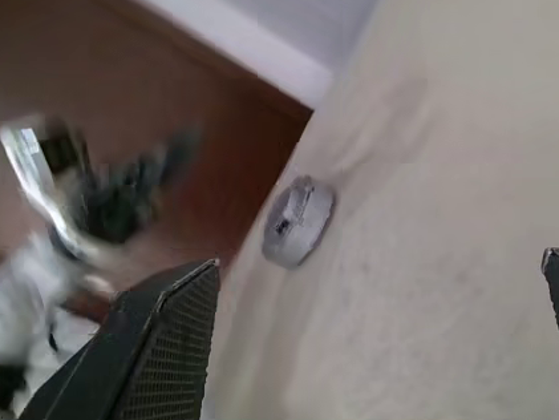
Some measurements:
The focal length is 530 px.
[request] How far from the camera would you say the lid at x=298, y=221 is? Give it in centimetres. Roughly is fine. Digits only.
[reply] 51
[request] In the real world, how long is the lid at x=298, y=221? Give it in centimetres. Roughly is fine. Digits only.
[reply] 9
